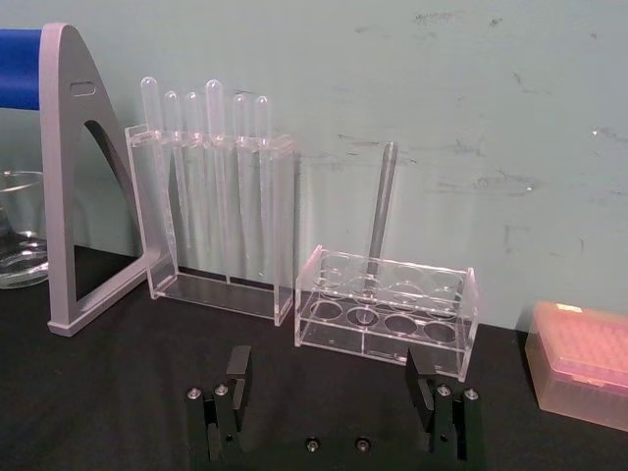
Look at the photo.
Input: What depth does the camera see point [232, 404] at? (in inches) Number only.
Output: 5.1
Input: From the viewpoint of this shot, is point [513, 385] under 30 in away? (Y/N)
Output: Y
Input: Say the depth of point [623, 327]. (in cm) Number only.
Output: 32.5
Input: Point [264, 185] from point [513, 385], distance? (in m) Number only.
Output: 0.303
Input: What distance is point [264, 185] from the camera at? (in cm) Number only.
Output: 41.6
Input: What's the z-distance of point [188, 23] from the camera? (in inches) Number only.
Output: 14.8
